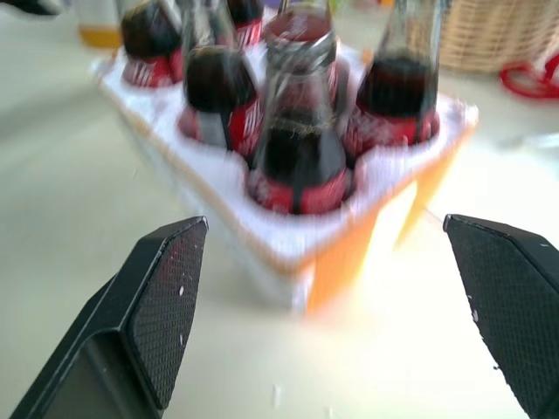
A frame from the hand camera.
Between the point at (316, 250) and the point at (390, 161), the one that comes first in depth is the point at (316, 250).
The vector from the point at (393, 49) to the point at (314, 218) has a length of 10.2 cm.
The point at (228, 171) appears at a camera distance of 20.0 cm.
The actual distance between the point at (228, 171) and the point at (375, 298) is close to 13.9 cm.
